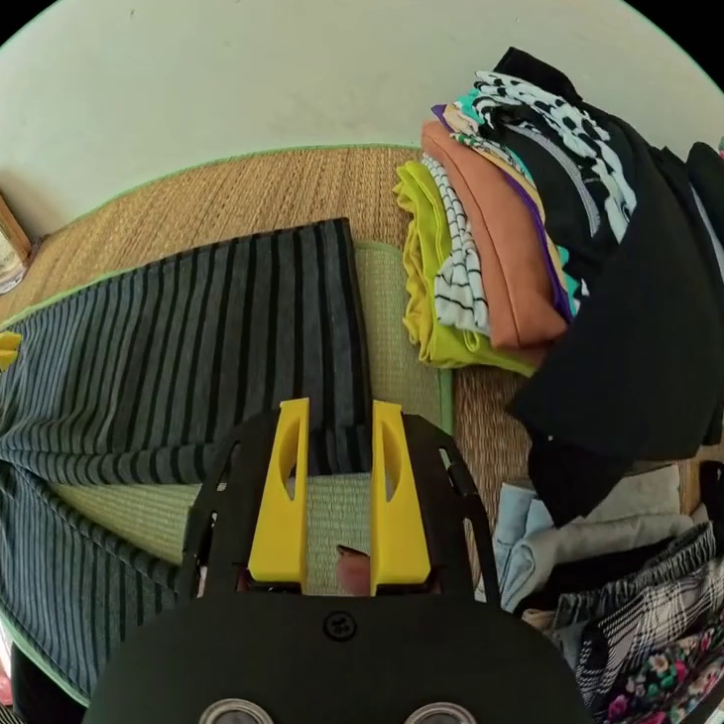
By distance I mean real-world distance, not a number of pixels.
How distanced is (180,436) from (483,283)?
0.247 metres

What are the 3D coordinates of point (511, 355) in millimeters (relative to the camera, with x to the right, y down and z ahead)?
(89, -6, 154)

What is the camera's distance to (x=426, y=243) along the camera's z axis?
224mm

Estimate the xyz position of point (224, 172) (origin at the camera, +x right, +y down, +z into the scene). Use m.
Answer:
(-0.203, -0.306, 0.352)

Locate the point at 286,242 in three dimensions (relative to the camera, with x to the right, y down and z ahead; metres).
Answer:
(-0.074, -0.123, 0.265)

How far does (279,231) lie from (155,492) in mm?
277

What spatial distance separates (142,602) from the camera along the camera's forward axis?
12.9 cm

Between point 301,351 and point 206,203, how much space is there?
0.951 feet

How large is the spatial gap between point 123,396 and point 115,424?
0.097 ft

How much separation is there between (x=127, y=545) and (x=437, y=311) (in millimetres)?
310

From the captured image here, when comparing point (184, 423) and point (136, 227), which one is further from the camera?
point (136, 227)

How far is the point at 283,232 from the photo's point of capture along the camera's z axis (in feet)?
0.887

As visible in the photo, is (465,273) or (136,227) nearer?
(465,273)

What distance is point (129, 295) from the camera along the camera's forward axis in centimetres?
25.5

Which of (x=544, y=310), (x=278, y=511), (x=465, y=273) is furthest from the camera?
(x=465, y=273)

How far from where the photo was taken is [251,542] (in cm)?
5.6

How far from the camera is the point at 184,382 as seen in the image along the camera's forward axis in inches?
8.24

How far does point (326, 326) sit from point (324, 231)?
11.2 centimetres

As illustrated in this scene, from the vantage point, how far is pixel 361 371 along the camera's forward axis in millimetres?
207

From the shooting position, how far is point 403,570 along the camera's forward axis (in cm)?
5.3

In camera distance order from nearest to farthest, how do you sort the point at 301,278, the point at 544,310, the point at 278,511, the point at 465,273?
the point at 278,511 < the point at 544,310 < the point at 465,273 < the point at 301,278

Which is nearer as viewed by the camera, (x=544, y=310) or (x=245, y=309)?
(x=544, y=310)

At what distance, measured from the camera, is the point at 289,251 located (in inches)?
10.26
